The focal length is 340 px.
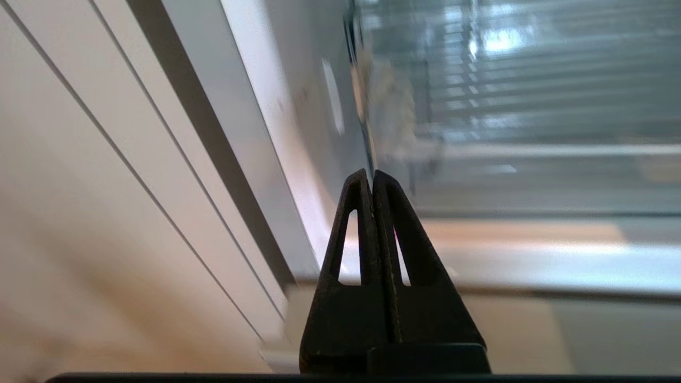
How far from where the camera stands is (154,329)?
48.3cm

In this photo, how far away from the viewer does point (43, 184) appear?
11.83 inches

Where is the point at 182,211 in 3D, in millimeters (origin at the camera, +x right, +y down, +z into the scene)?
(-138, 19, 296)

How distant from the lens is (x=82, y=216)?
32.7cm

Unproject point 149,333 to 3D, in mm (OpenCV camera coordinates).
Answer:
(-282, 211, 499)

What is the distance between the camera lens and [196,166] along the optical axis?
0.853 feet

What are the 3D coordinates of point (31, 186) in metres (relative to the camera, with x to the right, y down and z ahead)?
(-0.277, -0.001, 0.306)

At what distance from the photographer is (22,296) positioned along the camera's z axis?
463 millimetres

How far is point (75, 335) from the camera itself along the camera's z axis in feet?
1.79

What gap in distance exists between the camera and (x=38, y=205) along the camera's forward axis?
323mm

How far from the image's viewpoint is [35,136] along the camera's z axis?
0.26m

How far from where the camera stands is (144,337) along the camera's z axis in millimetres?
511
